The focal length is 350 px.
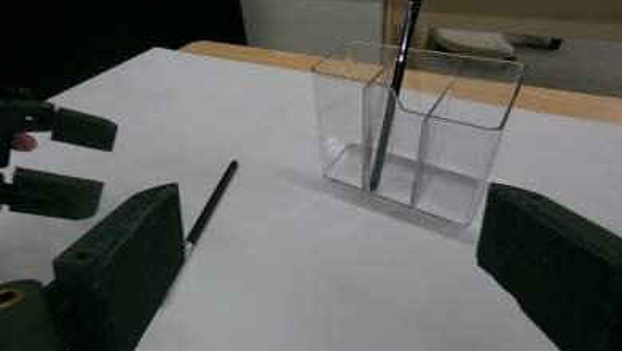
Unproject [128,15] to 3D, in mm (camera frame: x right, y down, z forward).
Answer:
(-625, -549, 1156)

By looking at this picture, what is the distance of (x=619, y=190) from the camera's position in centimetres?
27.2

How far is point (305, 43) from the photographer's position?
162.8cm

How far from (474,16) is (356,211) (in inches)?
50.64

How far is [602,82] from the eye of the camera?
1527mm

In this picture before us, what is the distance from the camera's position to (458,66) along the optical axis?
0.807ft

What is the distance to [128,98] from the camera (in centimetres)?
47.1

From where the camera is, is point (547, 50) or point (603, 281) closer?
point (603, 281)

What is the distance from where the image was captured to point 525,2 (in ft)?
3.816

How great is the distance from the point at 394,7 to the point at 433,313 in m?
1.408

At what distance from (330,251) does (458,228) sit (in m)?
0.095

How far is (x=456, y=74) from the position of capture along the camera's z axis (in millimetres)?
249

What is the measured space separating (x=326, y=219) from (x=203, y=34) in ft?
4.688

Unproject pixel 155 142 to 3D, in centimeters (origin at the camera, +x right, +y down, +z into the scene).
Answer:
(-17.4, -3.7, 37.9)

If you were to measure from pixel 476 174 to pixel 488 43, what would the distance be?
1.762 metres

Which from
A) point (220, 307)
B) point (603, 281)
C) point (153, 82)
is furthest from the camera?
point (153, 82)

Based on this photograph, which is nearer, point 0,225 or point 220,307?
point 220,307

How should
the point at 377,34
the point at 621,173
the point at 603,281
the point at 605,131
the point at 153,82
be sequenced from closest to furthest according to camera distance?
the point at 603,281 → the point at 621,173 → the point at 605,131 → the point at 153,82 → the point at 377,34

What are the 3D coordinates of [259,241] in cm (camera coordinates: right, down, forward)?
(-4.0, 5.0, 26.2)

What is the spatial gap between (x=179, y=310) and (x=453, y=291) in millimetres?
177

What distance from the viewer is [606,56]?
1694 mm

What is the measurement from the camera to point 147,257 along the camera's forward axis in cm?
7.4

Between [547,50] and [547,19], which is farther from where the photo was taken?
[547,50]
